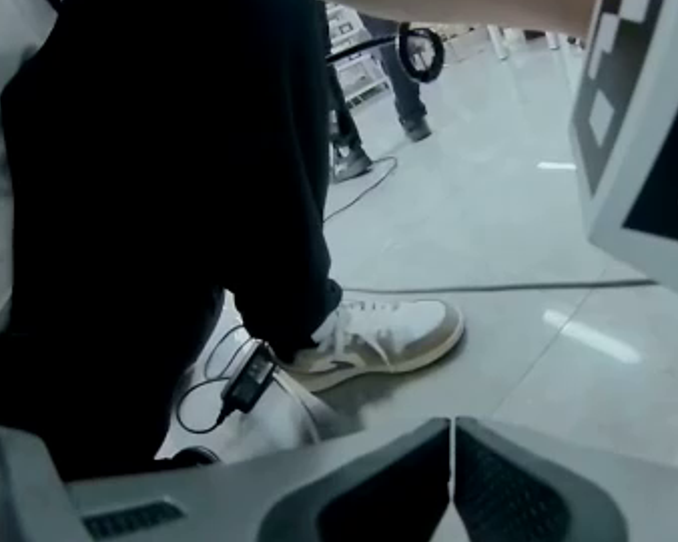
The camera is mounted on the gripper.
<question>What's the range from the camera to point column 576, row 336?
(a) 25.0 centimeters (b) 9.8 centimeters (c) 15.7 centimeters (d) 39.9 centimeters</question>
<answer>(a)</answer>
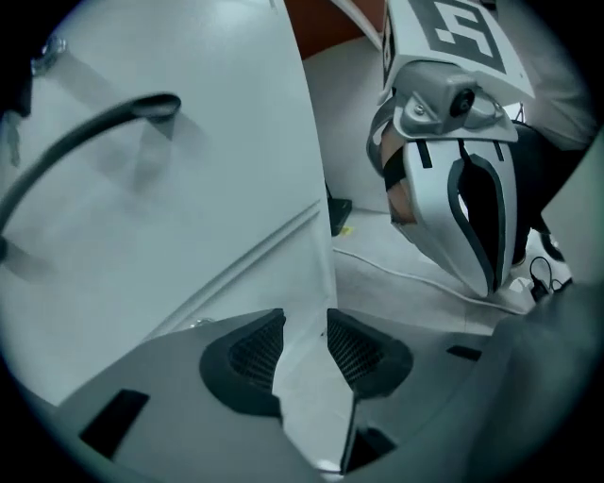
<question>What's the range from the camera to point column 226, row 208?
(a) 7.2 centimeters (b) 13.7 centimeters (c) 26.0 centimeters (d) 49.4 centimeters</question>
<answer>(a)</answer>
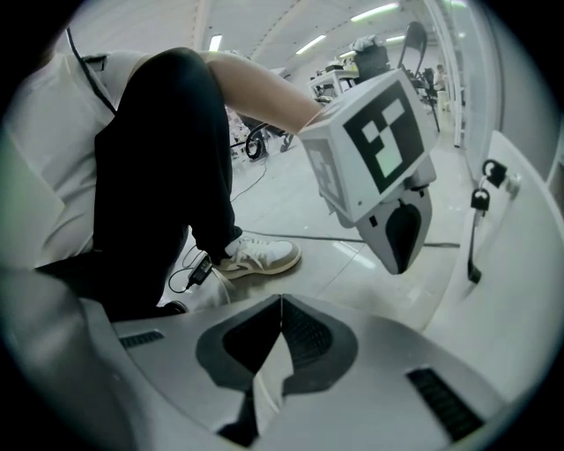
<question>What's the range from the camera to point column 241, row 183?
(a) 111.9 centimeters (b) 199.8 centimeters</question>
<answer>(a)</answer>
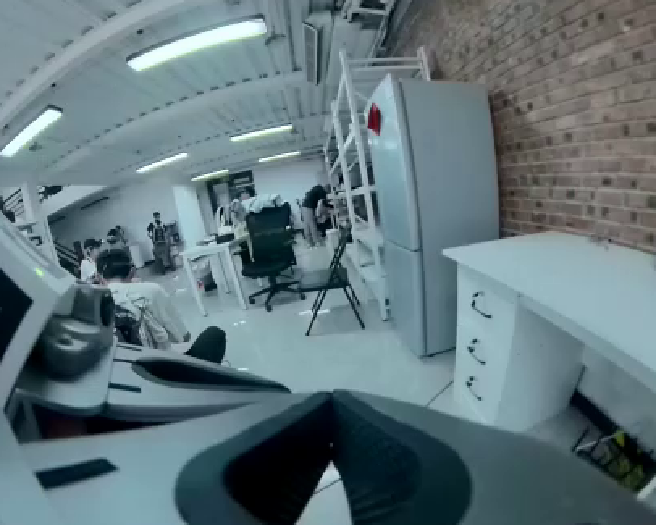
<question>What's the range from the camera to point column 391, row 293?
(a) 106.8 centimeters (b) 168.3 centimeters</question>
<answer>(b)</answer>
